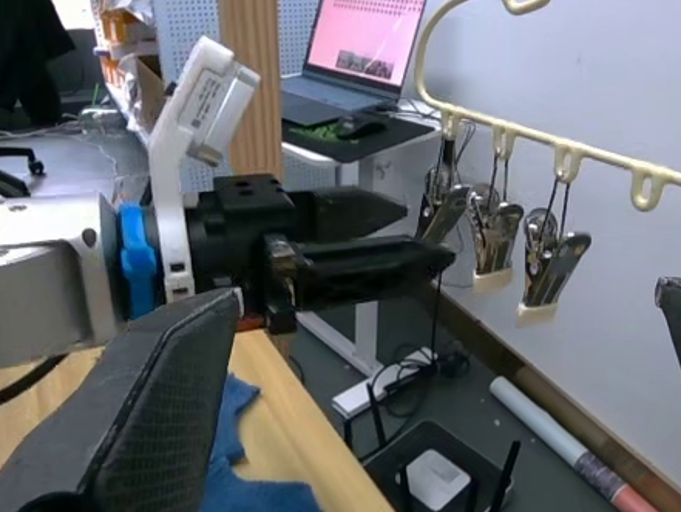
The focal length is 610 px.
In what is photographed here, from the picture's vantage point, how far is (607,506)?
1229mm

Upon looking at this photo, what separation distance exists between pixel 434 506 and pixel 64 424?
1.181 meters

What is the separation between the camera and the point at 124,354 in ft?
0.260

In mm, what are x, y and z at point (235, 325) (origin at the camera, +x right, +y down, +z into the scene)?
(-18, 12, 108)

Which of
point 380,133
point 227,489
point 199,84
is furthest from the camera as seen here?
point 380,133

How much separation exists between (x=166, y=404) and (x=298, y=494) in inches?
14.46

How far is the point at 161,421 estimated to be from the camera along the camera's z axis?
7.5 cm

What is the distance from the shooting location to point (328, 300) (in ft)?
0.796

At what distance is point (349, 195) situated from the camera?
281mm

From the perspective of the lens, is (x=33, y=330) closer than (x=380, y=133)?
Yes

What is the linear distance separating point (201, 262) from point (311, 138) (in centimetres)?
96.8

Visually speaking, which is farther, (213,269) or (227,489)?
(227,489)

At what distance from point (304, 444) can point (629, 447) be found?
102.9 centimetres

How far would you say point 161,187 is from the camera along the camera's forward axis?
0.747 ft

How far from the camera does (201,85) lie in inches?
8.41

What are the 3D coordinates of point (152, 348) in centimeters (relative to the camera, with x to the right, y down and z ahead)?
(-2.3, 1.2, 7.9)

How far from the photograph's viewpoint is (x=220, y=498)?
0.411m

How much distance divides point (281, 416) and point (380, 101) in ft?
3.214

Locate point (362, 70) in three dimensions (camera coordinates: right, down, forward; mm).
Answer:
(53, -434, 1404)

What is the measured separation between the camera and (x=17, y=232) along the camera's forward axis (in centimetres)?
21.9

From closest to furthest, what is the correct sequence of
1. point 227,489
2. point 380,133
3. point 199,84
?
1. point 199,84
2. point 227,489
3. point 380,133

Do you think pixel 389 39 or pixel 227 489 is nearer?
pixel 227 489
